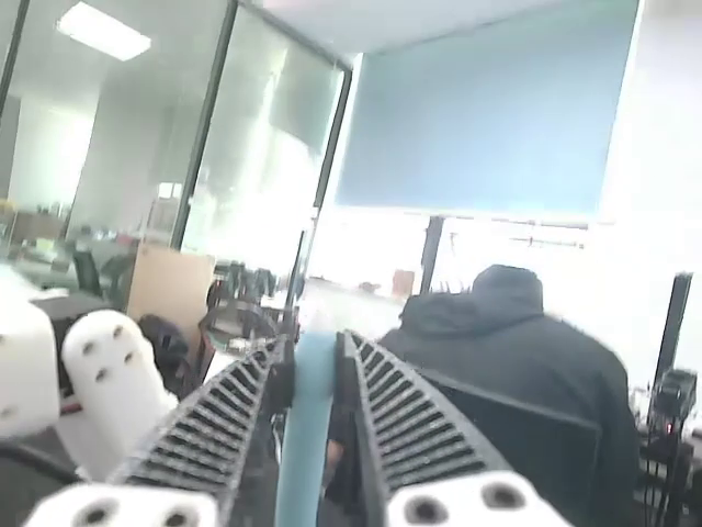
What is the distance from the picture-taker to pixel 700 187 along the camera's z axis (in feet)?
5.843

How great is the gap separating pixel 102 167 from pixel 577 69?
228.6cm

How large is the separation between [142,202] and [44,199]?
44.6cm

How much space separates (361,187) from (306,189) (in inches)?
16.65

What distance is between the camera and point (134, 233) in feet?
8.705

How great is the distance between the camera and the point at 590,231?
2040 millimetres

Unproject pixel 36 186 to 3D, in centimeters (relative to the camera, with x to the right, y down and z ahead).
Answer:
(-148.7, -35.3, 240.7)

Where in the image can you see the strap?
[308,417]

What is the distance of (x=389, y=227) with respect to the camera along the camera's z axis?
2.811m

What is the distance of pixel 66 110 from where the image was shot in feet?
7.998

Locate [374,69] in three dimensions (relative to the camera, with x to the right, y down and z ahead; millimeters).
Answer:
(175, -1142, 3004)

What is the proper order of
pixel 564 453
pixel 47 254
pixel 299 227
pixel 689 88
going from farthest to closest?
1. pixel 299 227
2. pixel 47 254
3. pixel 689 88
4. pixel 564 453

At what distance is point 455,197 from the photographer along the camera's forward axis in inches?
98.37

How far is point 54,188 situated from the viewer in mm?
2445

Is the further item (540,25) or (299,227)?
(299,227)

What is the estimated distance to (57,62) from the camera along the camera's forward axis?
239.6cm

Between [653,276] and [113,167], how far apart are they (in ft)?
8.238

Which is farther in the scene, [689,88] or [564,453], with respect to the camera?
[689,88]
